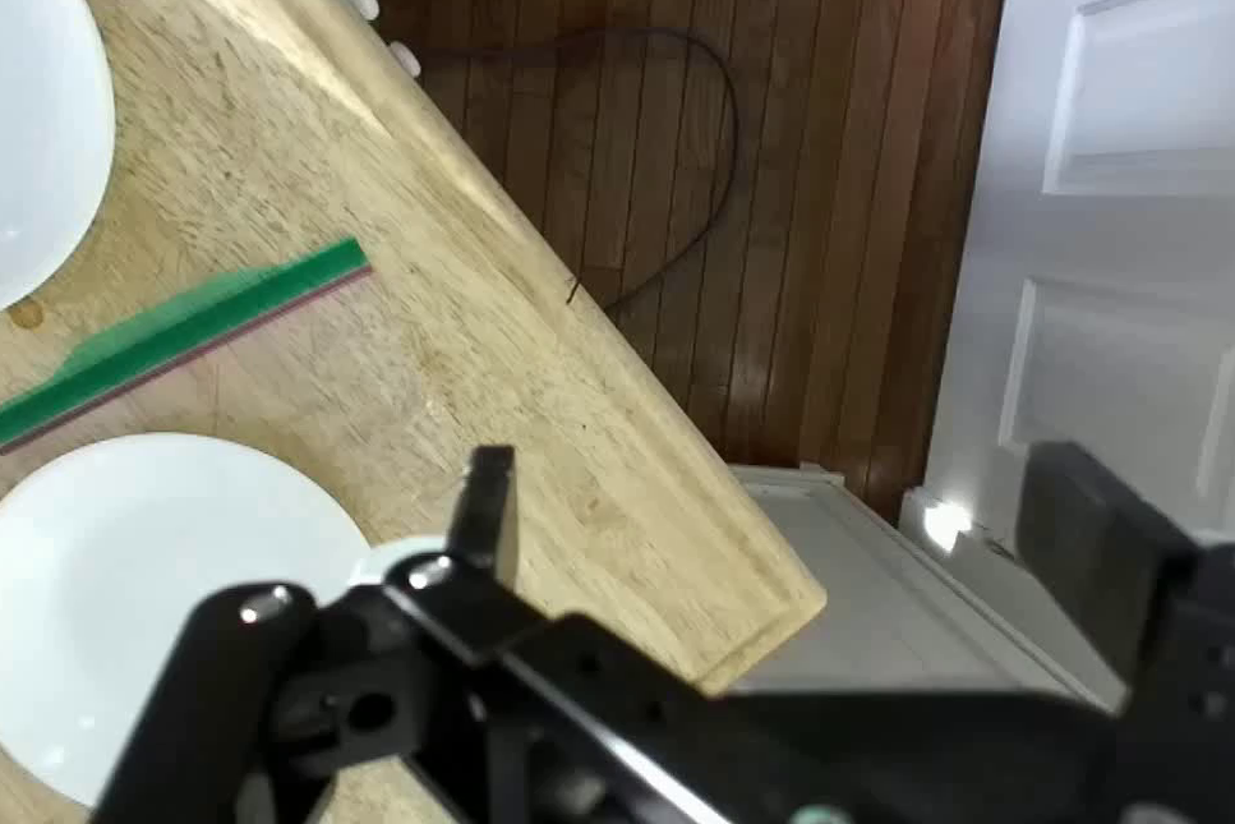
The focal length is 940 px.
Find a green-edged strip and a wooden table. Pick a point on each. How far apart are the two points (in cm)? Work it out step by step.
Green-edged strip: at (178, 346), depth ≈ 38.4 cm
Wooden table: at (585, 415), depth ≈ 40.6 cm
Offset across the image ≈ 16.9 cm
Depth offset = 40.6 - 38.4 = 2.2 cm
Straight-line distance = sqrt(offset across the image^2 + depth offset^2) = sqrt(16.9^2 + 2.2^2) = 17.0 cm
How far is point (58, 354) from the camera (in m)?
0.379
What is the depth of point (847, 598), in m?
1.027
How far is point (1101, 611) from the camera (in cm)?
13.5
